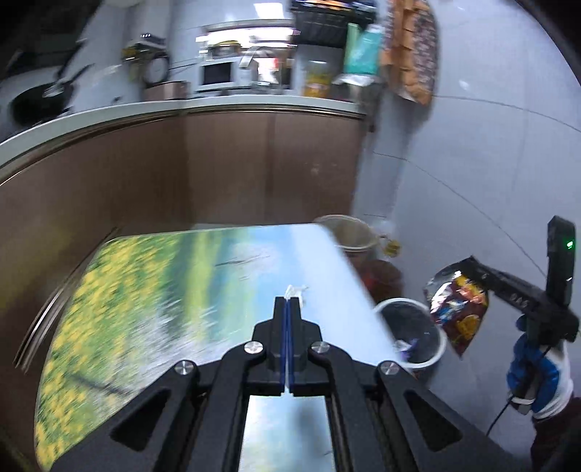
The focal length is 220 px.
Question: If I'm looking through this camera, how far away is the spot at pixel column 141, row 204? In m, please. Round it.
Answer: 0.71 m

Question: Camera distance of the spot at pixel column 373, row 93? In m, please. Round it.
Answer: 0.71 m

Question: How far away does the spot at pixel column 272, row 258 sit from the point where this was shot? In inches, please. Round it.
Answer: 18 in

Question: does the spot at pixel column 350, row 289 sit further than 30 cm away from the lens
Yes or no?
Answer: yes

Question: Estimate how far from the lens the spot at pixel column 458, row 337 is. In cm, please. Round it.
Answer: 18 cm

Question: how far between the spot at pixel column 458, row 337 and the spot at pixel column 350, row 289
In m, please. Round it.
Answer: 0.22 m

